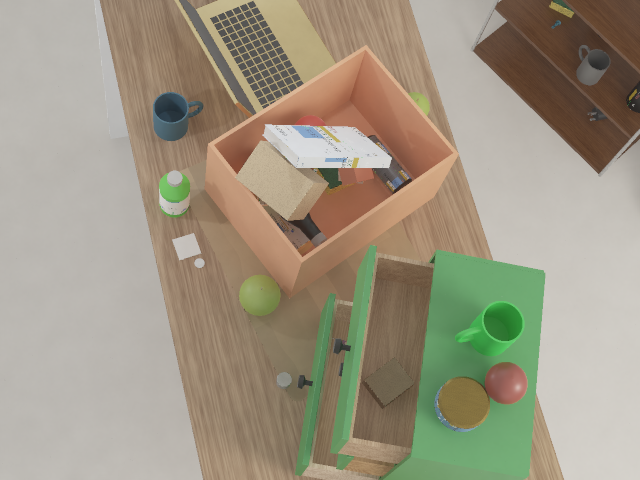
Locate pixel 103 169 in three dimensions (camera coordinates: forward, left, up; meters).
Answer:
(3.089, 0.622, 0.202)

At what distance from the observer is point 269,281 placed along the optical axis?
2.162m

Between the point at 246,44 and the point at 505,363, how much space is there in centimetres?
104.9

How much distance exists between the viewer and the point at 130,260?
9.849 ft

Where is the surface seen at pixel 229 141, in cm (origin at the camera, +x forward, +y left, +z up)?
(213.0, 17.9, 19.5)

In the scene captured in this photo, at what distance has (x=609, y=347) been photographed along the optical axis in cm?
309.6

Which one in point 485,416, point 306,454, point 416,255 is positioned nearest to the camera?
point 485,416

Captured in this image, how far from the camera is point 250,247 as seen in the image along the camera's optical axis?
2.254 m

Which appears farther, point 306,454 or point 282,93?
point 282,93

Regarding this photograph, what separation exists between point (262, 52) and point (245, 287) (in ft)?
1.895

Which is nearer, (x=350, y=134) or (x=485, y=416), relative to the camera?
(x=485, y=416)

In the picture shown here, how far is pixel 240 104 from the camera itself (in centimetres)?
216.6

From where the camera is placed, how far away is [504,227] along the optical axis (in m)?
3.189

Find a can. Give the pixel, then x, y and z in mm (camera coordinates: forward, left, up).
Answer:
[462, 404], at (1711, -227, -262)

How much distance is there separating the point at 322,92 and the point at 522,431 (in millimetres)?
864

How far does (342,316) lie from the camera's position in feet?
7.181

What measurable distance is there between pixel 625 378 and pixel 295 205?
1460mm

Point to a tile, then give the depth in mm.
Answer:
[186, 246], 2239 mm

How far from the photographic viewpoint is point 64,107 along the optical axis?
10.309 feet
